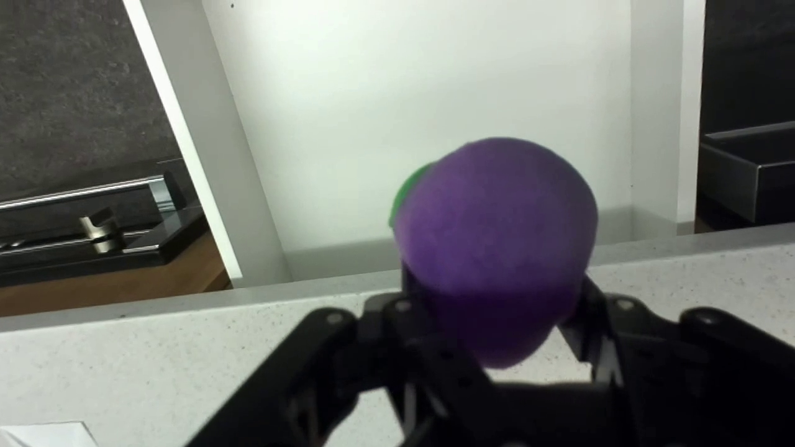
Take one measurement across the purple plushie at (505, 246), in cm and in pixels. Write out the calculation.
Physical size ~ 6.0 cm
Edges: (426, 171), (572, 309)
Size in the image = sqrt((572 - 426)**2 + (309 - 171)**2) = 201 px
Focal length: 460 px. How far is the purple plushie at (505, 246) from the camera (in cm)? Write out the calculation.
Distance = focal length * physical size / size in the image = 460 * 6.0 / 201 = 13.7 cm
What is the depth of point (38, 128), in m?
1.277
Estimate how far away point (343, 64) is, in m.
0.419
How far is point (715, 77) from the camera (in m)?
0.701
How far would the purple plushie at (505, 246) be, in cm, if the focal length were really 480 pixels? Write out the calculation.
Distance = focal length * physical size / size in the image = 480 * 6.0 / 201 = 14.3 cm
